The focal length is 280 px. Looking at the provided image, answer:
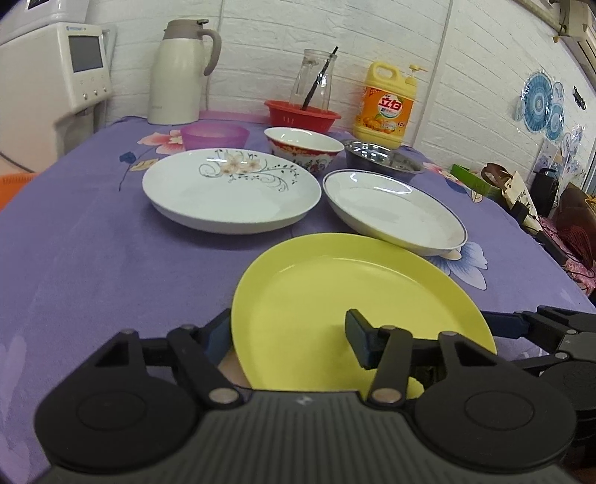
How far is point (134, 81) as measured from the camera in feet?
1.75

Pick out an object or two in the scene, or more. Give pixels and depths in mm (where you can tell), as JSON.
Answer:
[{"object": "steel bowl", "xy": [381, 159]}, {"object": "white appliance", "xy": [48, 86]}, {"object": "white thermos", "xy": [180, 73], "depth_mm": 466}, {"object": "red-patterned bowl", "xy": [304, 147]}, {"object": "blue-rimmed white plate", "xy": [394, 208], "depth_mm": 341}, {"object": "yellow plate", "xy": [335, 286], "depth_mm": 198}]

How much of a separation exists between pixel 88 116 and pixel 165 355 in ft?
2.51

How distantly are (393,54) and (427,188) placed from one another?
0.50 metres

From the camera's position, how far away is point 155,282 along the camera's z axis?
0.17m

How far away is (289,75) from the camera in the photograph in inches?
25.36

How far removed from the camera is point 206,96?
0.63 m

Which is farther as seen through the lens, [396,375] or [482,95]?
[482,95]

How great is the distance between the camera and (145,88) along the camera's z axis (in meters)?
0.56

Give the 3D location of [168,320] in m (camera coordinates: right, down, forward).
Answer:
(-0.084, 0.044, 0.149)

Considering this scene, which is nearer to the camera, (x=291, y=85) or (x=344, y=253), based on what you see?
(x=344, y=253)

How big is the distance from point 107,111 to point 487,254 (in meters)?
0.92

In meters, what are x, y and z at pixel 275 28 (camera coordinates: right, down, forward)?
(-0.082, -0.572, 0.553)

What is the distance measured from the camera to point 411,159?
0.44 meters

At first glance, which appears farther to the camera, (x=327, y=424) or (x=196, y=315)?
(x=196, y=315)

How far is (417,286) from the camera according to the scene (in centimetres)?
21.7

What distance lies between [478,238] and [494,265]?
6.6 cm

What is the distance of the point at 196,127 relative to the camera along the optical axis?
368mm
